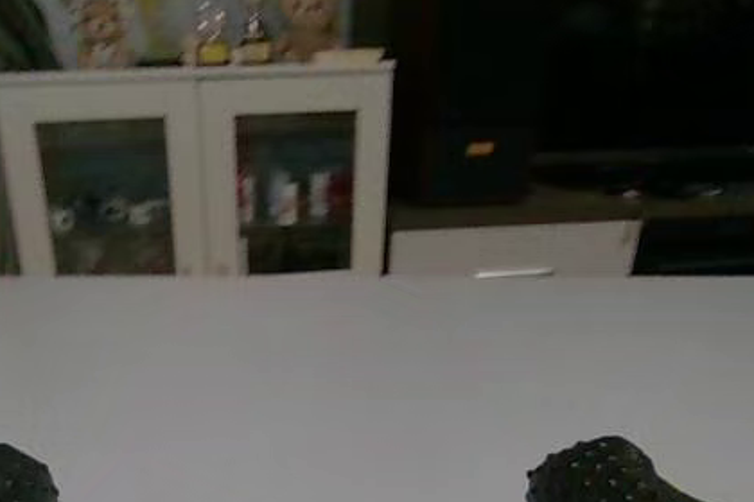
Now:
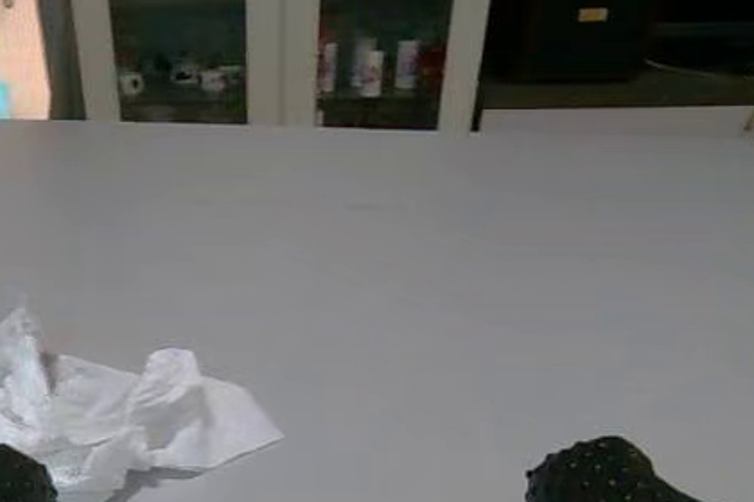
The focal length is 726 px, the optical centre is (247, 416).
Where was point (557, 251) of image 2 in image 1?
[448, 404]
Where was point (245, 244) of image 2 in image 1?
[166, 411]
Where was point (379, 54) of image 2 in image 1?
[294, 186]
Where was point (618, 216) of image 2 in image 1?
[502, 362]
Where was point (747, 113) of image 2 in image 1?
[624, 227]
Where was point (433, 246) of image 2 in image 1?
[338, 404]
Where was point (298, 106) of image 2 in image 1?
[222, 236]
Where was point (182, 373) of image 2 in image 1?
out of view
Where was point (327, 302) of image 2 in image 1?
[241, 472]
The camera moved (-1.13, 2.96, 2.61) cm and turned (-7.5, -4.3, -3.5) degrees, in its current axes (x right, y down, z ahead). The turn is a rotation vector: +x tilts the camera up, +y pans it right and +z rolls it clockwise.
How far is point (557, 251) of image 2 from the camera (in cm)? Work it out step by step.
Match in image 1: (448, 404)
Lens distortion: small
Without the rotation = (448, 404) rotated by (7.5, 4.3, 3.5) degrees = (514, 321)
Disparity in y = 321 − 251 = 70 px
Pixels from centre = 321 − 416 = -95 px
Depth = (focal length × move down − pixels from centre × move ahead) / disparity = (726 × 2.96 − (-95) × 2.61) / 70 = (2148.96 − (-247.95)) / 70 = 2396.91 / 70 = 34.2 cm
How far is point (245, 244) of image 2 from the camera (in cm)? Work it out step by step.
Match in image 1: (166, 411)
Lens distortion: small
Without the rotation = (166, 411) rotated by (7.5, 4.3, 3.5) degrees = (224, 312)
Disparity in y = 312 − 244 = 68 px
Pixels from centre = 312 − 416 = -104 px
Depth = (focal length × move down − pixels from centre × move ahead) / disparity = (726 × 2.96 − (-104) × 2.61) / 68 = (2148.96 − (-271.44)) / 68 = 2420.4 / 68 = 35.6 cm
